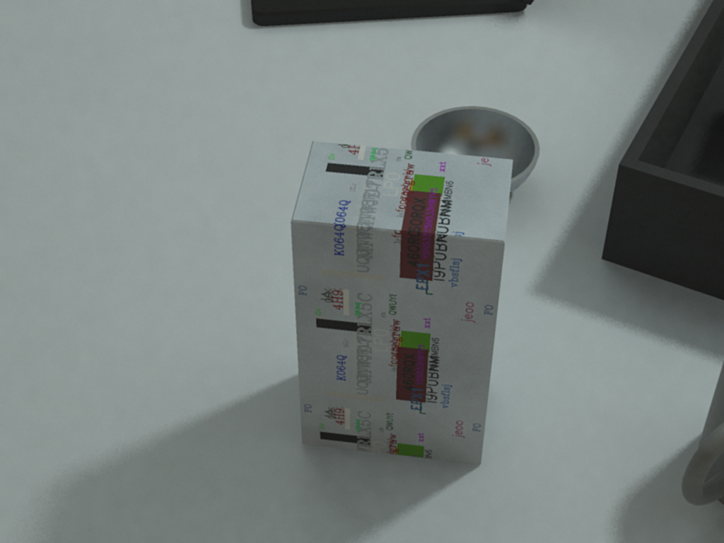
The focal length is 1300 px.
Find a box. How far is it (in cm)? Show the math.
Position in the image: (397, 298)
Edges: (294, 291), (497, 312)
Span in pixels = sqrt((497 - 294)**2 + (312 - 291)**2) = 204 px
True span ~ 9.4 cm
Depth = focal length * true span / span in pixels = 1300 * 9.4 / 204 = 59.9 cm
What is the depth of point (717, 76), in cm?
91.4
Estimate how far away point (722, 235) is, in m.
0.734
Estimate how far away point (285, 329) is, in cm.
74.8
